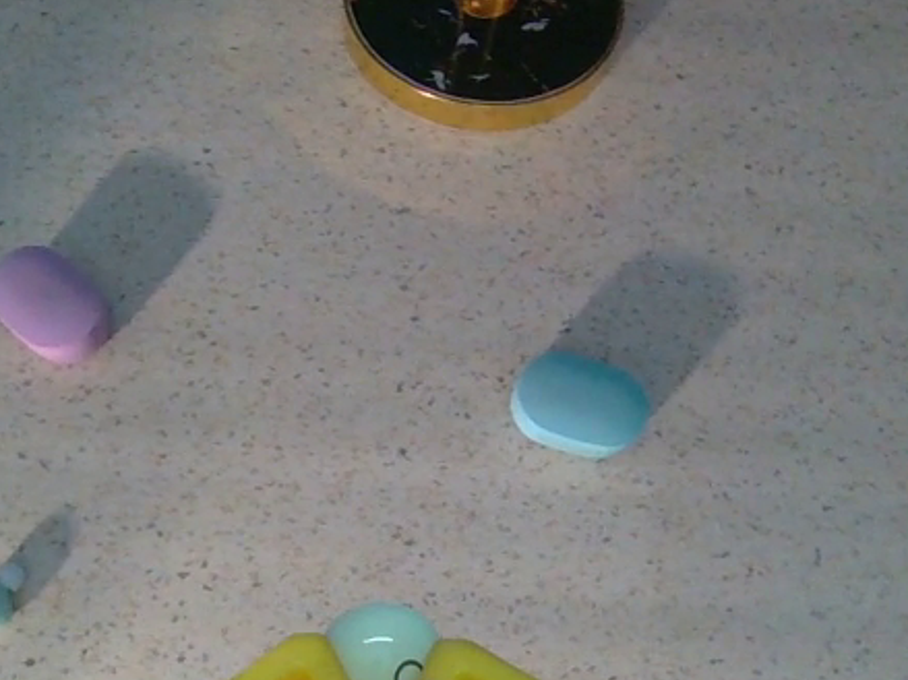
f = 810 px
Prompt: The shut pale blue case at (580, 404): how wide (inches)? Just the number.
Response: 2.4

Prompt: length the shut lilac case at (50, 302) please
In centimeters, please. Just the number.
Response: 5.9

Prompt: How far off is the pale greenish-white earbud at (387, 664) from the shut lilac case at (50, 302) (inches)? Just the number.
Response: 12.6

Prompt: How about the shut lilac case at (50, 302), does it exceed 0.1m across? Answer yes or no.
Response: No.

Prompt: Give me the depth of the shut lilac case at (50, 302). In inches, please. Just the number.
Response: 14.3

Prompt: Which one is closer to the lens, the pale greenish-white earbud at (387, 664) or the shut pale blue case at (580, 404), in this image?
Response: pale greenish-white earbud

